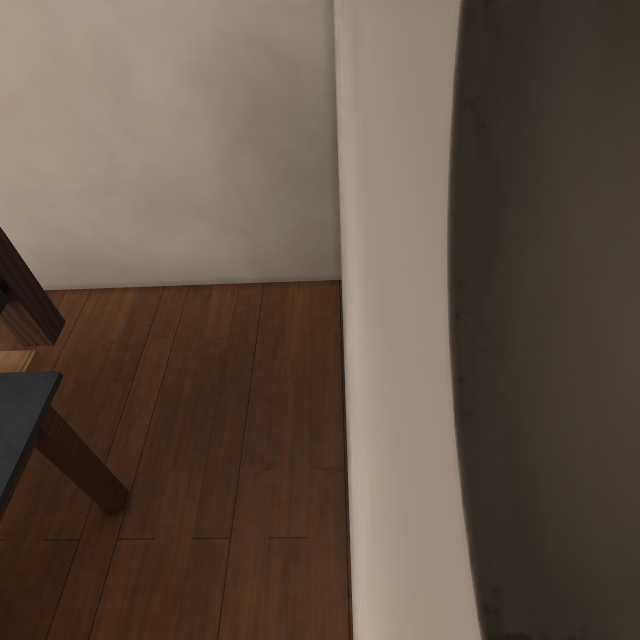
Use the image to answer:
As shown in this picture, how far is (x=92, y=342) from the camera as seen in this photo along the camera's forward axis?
2188 millimetres

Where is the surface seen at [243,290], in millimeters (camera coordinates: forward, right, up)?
(2369, -389, 150)

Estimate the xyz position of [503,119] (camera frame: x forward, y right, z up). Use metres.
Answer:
(0.235, 0.092, 0.101)

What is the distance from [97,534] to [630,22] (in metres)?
1.880

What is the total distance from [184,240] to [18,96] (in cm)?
81.2

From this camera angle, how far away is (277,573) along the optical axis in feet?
4.861

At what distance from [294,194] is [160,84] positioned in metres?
0.649

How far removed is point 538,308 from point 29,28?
1.971 metres

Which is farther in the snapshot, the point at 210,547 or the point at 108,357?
the point at 108,357

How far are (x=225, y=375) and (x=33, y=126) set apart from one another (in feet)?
4.033

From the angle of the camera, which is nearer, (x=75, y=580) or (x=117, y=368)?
(x=75, y=580)

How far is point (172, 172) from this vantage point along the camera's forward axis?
76.36 inches

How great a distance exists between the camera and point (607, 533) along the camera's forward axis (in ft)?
0.499

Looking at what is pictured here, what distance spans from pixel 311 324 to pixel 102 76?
1.269 meters

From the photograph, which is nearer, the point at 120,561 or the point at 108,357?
the point at 120,561

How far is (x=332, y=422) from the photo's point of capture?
6.015ft

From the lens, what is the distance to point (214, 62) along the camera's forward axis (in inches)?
63.91

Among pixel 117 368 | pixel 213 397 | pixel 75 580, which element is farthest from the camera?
pixel 117 368

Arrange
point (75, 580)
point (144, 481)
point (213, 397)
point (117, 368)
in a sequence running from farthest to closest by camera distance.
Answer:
point (117, 368) → point (213, 397) → point (144, 481) → point (75, 580)

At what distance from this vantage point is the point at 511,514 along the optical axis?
0.241 meters

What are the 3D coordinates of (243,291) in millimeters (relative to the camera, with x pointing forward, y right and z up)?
(2364, -389, 145)

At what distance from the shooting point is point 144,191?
6.588 feet

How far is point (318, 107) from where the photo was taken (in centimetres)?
173.5
